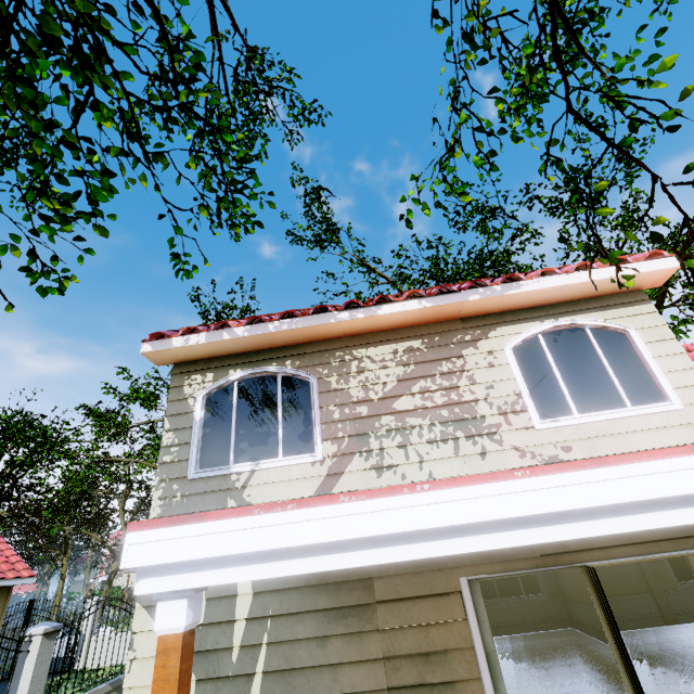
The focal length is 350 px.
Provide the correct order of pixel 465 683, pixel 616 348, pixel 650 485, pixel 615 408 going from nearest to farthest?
pixel 650 485
pixel 465 683
pixel 615 408
pixel 616 348

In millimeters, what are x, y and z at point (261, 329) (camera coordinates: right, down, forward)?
(-1381, -290, 5629)

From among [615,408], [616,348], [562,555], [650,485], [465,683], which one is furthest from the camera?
[616,348]

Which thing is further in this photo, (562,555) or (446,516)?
(562,555)

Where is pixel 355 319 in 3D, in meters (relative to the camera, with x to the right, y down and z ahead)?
(0.13, -0.44, 5.54)

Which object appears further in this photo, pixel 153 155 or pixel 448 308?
pixel 448 308

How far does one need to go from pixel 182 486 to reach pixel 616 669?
29.0ft

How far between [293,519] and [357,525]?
31 centimetres

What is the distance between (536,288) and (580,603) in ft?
29.5

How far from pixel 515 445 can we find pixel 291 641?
12.1ft

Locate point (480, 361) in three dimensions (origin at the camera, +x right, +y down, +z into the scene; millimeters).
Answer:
(2093, 229, 5422)

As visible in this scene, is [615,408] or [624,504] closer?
[624,504]

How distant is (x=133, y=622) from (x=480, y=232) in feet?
62.6

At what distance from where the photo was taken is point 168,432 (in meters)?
5.46

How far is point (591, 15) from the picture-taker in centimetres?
554

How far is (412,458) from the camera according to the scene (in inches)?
190

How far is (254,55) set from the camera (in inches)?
316

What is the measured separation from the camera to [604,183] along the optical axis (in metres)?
3.06

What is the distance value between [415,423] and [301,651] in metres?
3.00

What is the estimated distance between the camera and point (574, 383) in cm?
514

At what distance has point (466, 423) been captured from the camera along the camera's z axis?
498cm

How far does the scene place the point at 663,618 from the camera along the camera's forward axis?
8.91m

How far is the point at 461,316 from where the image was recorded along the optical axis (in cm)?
581
